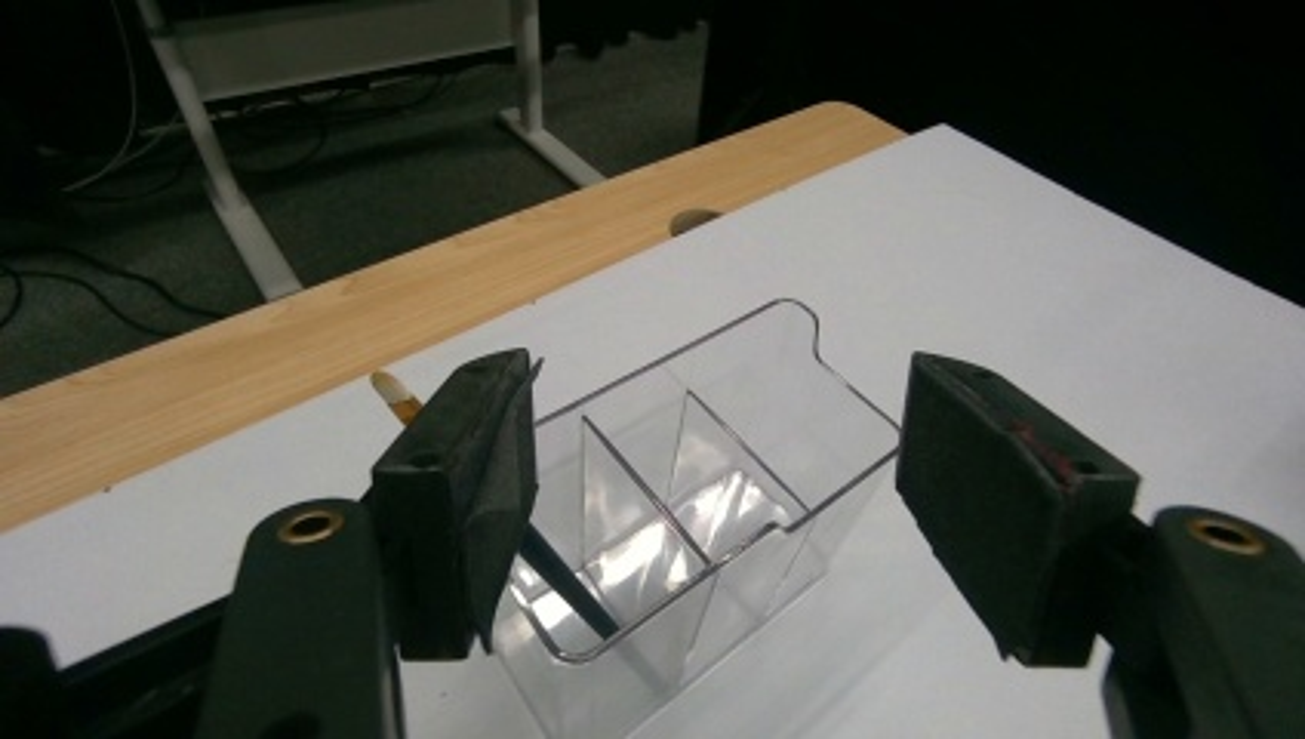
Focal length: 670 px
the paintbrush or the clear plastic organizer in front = paintbrush
